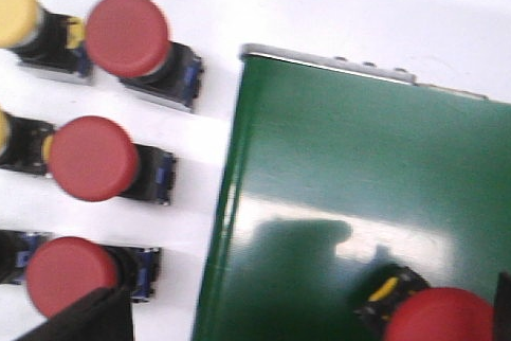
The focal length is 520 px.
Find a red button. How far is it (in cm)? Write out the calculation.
Location: (126, 27)
Opposite edges: (86, 34), (168, 34)
Span in the image = 168 - 86 = 82 px
True span ≈ 3.6 cm
Depth = focal length × true span / span in the image = 520 × 3.6 / 82 = 22.8 cm
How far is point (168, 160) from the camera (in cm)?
28.4
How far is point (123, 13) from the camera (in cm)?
23.1
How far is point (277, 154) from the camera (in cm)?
23.3
